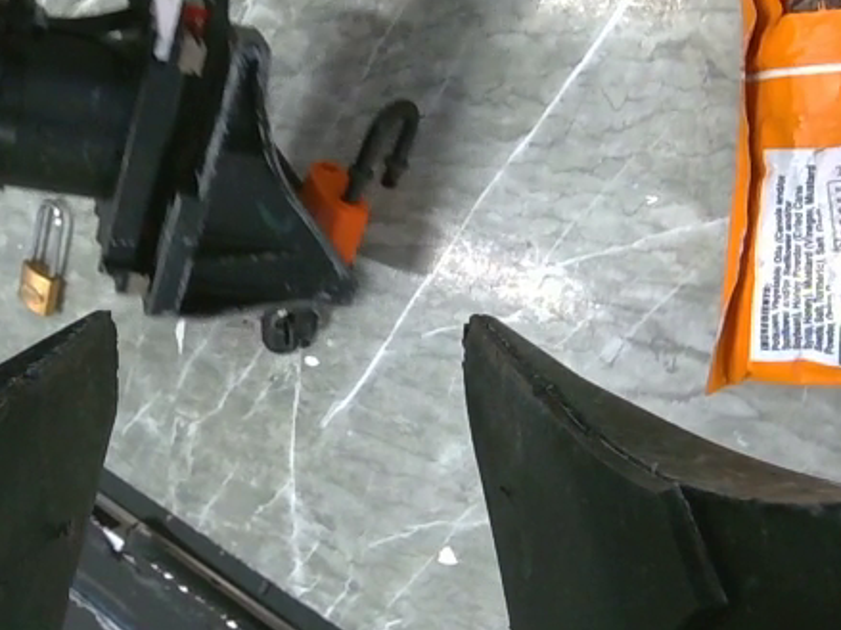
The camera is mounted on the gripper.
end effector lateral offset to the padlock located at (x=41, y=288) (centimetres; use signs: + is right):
-16.7
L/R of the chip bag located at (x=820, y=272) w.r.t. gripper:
right
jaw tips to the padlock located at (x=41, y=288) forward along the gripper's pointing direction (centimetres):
19.1
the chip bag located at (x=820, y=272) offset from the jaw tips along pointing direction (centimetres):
4.6
